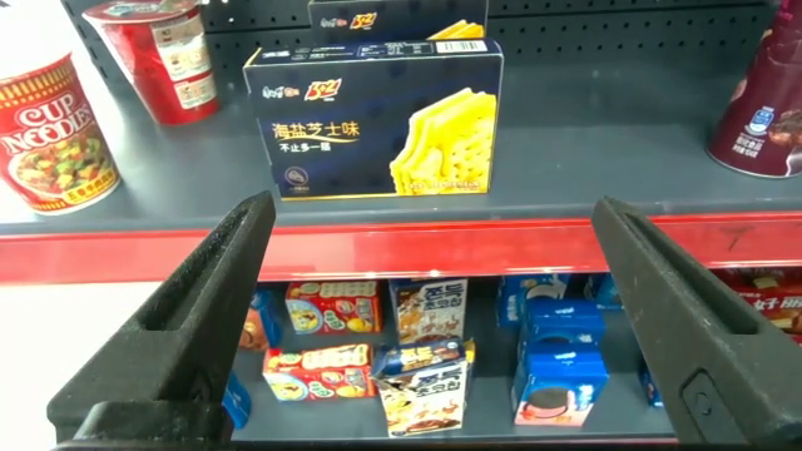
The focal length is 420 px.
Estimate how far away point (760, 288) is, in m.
0.61
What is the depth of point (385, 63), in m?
0.25
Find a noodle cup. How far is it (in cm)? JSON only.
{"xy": [52, 125], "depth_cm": 29.8}
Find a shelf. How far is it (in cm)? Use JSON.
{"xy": [602, 169], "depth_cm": 33.0}
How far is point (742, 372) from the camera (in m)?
0.07
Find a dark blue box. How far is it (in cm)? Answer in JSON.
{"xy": [375, 119], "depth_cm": 27.0}
